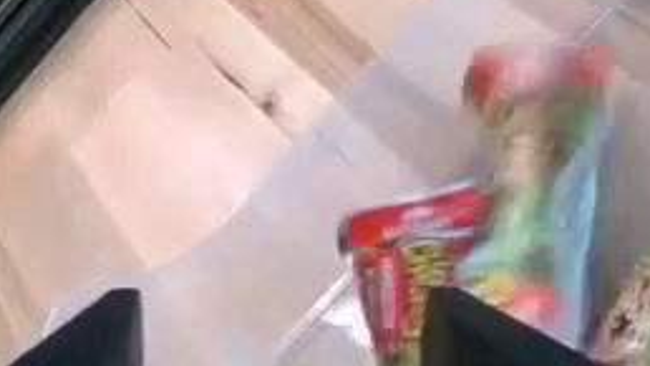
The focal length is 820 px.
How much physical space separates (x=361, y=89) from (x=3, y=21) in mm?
177

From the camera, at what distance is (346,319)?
0.243 metres

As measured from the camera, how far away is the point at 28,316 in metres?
0.300

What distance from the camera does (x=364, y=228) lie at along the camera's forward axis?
221mm

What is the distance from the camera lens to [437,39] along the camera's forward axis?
0.864ft

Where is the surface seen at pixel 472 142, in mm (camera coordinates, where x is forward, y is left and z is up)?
(246, -42, 12)

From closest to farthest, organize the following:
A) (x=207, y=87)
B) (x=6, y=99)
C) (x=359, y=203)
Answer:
(x=359, y=203)
(x=207, y=87)
(x=6, y=99)

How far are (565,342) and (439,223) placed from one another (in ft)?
0.142

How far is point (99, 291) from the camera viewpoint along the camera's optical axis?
0.949 feet

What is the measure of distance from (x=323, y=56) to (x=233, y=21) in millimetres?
46

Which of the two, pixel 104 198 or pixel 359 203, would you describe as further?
pixel 104 198

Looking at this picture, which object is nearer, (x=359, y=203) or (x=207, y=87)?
(x=359, y=203)

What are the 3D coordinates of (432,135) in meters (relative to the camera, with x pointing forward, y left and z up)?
(0.252, -0.031, 0.014)

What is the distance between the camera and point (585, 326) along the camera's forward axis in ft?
0.624

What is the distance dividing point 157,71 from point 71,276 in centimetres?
8.6

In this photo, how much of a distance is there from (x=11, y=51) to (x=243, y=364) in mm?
187

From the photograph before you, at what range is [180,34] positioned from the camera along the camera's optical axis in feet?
1.039

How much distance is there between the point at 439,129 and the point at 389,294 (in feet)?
0.216

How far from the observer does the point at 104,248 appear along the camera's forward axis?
0.295m

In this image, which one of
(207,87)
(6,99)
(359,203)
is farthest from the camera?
(6,99)

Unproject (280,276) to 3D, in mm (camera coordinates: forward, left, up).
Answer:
(258, 15, -29)

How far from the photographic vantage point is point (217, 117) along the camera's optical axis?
29.3cm
